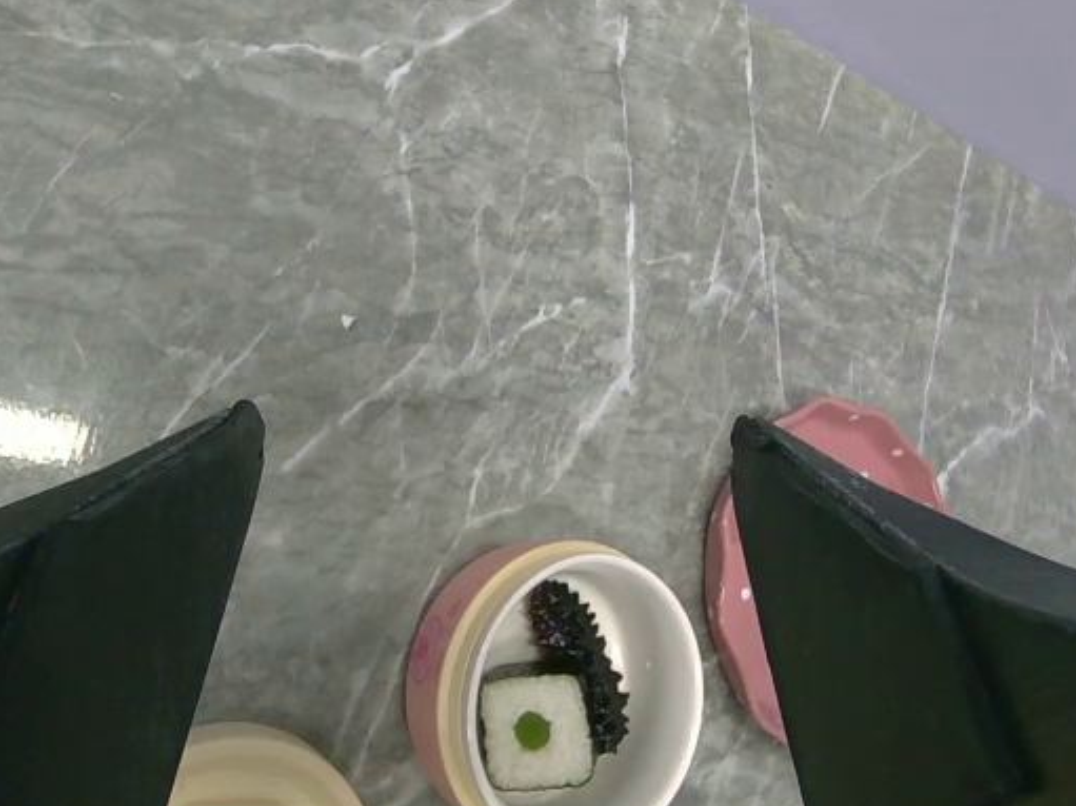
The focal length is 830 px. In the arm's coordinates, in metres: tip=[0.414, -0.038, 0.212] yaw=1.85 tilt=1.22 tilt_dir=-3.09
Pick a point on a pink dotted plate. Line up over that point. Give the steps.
Pink dotted plate: pixel (858, 436)
Going straight down, the gripper lands at: (235, 495)
Error right in the picture ≈ 0.346 m
Error up in the picture ≈ 0.051 m
Picture right, in the arm's axes = (cos(yaw), sin(yaw)) = (cos(1.85), sin(1.85)) = (-0.276, 0.961)
Picture up, in the arm's axes = (-sin(yaw), cos(yaw)) = (-0.961, -0.276)
Move = error right · picture right + error up · picture up = 0.346 · (-0.276, 0.961) + 0.051 · (-0.961, -0.276) = (-0.145, 0.318) m
Target = tip + move = (0.414, -0.038) + (-0.145, 0.318) = (0.269, 0.280) m
Distance to move = √((-0.145)² + 0.318²) = 0.349 m
Lined up before the move (within 0.02 m)? 0.349 ≥ 0.02, so no
